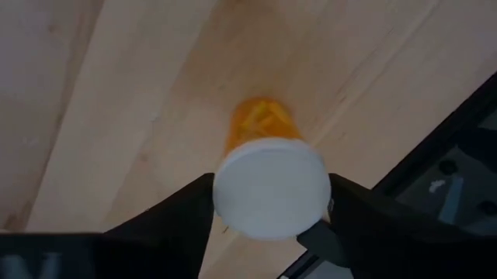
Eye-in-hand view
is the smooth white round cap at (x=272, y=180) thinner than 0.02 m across no
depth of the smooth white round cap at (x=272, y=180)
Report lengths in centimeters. About 9.1 cm from the camera.
